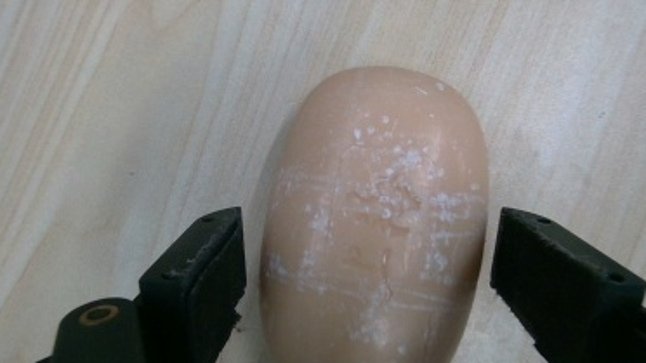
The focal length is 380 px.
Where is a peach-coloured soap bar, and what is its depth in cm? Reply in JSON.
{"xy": [374, 235], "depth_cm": 9.2}
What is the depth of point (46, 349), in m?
0.12
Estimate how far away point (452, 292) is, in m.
0.09
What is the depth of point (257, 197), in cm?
12.0
